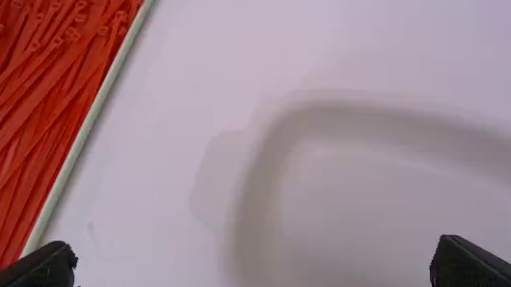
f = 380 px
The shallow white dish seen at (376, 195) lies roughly 6.6 inches from the fingertips.
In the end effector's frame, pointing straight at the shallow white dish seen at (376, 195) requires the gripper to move down.
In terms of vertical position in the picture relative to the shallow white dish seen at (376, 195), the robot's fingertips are further down.
